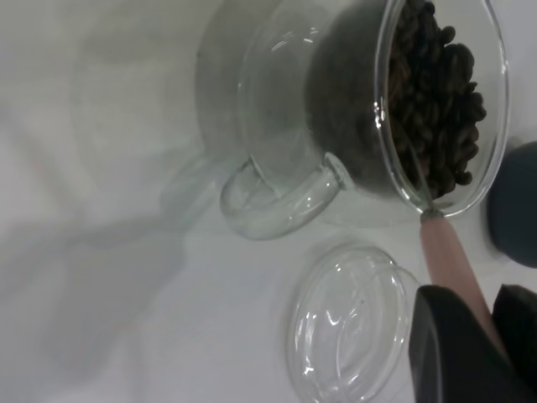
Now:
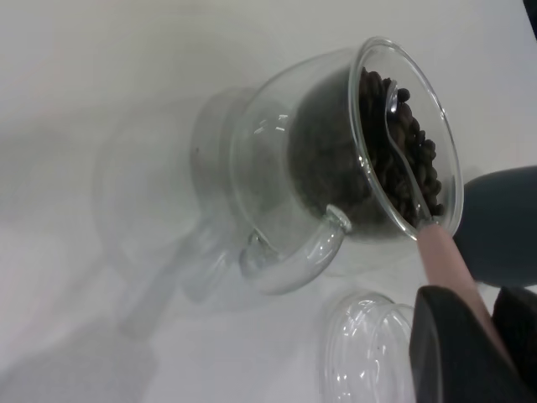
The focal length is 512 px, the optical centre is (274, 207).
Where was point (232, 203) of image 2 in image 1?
[234, 121]
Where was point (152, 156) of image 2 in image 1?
[149, 50]
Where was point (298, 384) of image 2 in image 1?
[264, 323]
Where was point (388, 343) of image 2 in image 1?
[375, 301]
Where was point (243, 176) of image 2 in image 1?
[254, 94]
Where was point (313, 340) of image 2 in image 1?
[291, 282]
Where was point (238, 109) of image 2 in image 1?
[267, 13]
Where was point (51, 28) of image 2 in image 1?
out of view
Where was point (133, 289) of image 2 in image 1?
[99, 195]
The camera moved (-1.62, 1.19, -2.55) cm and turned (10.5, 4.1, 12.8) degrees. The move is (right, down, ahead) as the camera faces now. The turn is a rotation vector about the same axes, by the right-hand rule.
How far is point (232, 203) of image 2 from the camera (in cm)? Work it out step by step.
In image 1: (234, 121)
Lens distortion: small
Without the rotation = (234, 121) rotated by (-10.5, -4.1, -12.8) degrees = (190, 230)
Parallax in x = 190 - 232 = -42 px
Pixels from centre = 190 - 274 = -84 px
Depth = (focal length * move right - pixels from centre * move ahead) / parallax = (512 * (-1.62) - (-84) * (-2.55)) / (-42) = (-829.44 - 214.2) / (-42) = -1043.64 / (-42) = 24.8 cm
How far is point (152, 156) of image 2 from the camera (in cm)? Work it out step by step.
In image 1: (149, 50)
Lens distortion: small
Without the rotation = (149, 50) rotated by (-10.5, -4.1, -12.8) degrees = (93, 180)
Parallax in x = 93 - 152 = -59 px
Pixels from centre = 93 - 274 = -181 px
Depth = (focal length * move right - pixels from centre * move ahead) / parallax = (512 * (-1.62) - (-181) * (-2.55)) / (-59) = (-829.44 - 461.55) / (-59) = -1290.99 / (-59) = 21.9 cm
